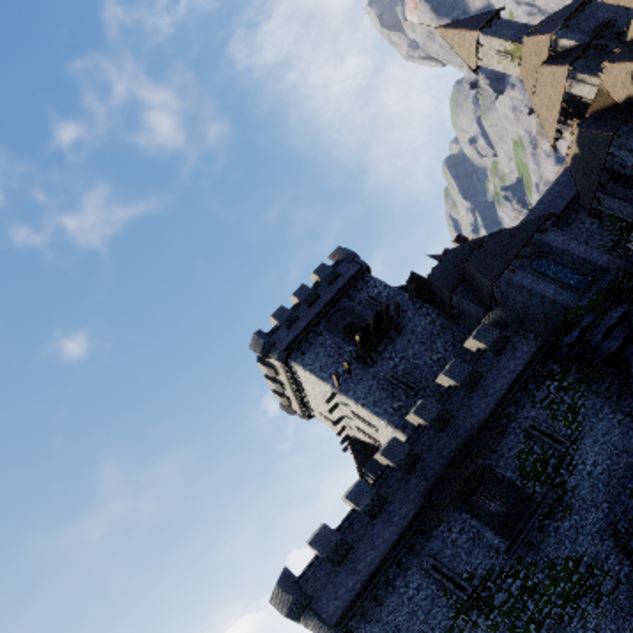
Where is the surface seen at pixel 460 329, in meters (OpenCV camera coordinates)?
(10.67, 1.14, 41.27)

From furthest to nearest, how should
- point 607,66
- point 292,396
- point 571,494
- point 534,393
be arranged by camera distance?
point 292,396 > point 607,66 > point 534,393 > point 571,494

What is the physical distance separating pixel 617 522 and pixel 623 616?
4.23m

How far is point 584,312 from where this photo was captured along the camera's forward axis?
108 ft

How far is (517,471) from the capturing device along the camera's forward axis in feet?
95.1

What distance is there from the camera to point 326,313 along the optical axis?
44073mm

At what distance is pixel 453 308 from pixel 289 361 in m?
12.7

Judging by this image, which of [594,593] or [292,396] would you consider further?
[292,396]

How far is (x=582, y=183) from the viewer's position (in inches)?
1652

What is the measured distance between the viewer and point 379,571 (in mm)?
26996

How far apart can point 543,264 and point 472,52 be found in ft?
89.9

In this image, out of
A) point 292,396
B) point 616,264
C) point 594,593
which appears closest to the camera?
point 594,593

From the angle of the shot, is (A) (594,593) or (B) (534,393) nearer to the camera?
(A) (594,593)

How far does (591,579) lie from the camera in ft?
83.4

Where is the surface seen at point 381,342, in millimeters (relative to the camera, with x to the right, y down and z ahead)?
(4938, 2074, 41871)

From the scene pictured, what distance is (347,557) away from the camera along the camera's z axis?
27.6 meters

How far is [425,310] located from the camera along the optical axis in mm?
42862

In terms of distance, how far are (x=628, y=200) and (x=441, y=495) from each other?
85.0 feet

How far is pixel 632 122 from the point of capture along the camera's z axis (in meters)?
37.3

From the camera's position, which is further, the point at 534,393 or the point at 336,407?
the point at 336,407

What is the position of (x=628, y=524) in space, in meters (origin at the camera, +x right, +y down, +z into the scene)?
(15.12, 10.07, 26.30)

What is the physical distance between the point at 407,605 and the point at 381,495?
536 centimetres

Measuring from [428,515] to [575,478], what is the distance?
7.77 m
